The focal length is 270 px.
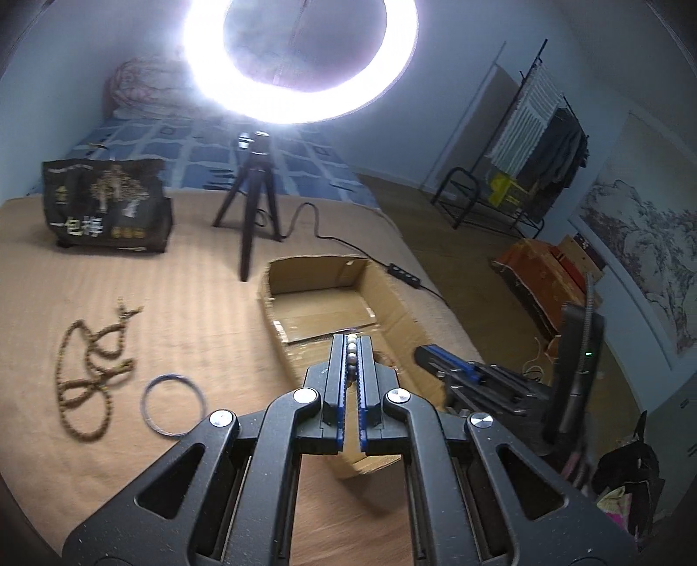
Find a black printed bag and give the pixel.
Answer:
[104, 209]

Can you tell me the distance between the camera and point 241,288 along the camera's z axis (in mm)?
350

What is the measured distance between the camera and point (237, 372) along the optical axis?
0.860 feet

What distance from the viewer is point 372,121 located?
1.564 m

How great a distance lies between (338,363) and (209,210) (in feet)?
1.474

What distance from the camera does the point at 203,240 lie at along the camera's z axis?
38.2 centimetres

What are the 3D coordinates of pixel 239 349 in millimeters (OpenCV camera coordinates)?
(-126, 87, 284)

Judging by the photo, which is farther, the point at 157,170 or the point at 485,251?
the point at 485,251

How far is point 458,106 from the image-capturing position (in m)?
1.626

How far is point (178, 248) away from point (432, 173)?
83.53 inches

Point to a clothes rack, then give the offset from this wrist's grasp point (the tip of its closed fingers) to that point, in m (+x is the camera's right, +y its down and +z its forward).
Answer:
[522,174], offset (1.526, -0.916, 1.761)

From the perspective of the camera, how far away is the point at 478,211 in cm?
231.1

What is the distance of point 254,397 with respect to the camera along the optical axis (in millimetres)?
250

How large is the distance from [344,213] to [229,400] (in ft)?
1.552

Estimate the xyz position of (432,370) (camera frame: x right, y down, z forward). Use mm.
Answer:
(68, 79, 204)

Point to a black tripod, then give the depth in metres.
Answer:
[255, 209], 0.337 metres

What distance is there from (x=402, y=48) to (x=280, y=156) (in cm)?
61.6

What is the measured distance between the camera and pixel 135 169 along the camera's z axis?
9.27 inches

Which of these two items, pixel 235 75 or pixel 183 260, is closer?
pixel 235 75

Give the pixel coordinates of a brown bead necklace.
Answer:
[87, 370]

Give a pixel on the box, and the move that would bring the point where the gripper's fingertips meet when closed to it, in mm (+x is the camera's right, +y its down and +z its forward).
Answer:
(391, 305), offset (60, 8, 241)

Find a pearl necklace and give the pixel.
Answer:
(351, 348)

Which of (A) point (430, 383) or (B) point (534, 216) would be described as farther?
(B) point (534, 216)
